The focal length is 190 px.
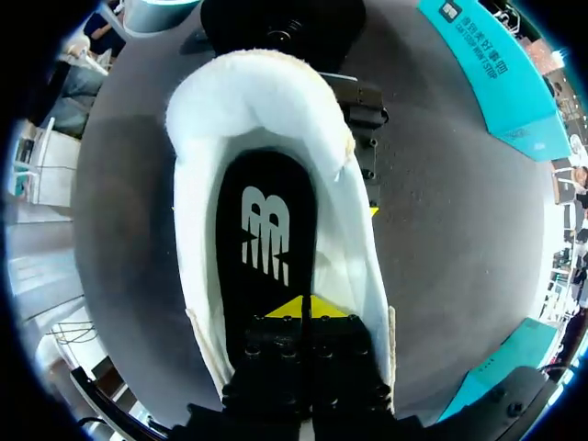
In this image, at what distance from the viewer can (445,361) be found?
0.171 m

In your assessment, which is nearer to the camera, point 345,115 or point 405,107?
point 345,115

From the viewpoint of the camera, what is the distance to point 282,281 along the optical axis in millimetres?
113

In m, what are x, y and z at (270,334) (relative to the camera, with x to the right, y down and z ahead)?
(-0.017, 0.049, 0.076)

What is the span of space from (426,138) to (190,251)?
21.5cm

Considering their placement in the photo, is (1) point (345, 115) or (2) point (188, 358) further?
(2) point (188, 358)

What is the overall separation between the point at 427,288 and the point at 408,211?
0.271ft

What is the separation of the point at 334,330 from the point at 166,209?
164 millimetres

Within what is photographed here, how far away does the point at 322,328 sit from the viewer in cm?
8.1

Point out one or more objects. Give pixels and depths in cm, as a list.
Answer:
- black insole (267, 231): 11.0 cm

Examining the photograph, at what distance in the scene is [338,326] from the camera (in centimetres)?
8.2

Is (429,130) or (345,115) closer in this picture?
(345,115)

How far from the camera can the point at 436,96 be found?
15.5cm

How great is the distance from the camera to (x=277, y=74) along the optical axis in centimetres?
3.5

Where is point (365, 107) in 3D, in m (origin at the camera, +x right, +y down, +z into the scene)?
(0.033, -0.067, 0.091)

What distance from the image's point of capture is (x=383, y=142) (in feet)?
0.498

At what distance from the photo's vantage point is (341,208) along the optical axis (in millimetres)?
65

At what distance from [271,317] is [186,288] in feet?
0.144
